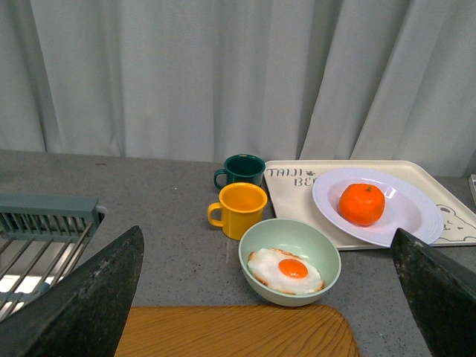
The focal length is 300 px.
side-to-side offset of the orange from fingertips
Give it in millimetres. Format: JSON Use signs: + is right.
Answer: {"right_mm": 202}
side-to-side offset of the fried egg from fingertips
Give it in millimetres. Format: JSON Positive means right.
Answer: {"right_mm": 46}
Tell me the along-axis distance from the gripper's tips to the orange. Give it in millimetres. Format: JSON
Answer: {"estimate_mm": 339}
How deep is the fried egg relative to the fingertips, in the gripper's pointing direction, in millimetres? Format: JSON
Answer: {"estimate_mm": 222}
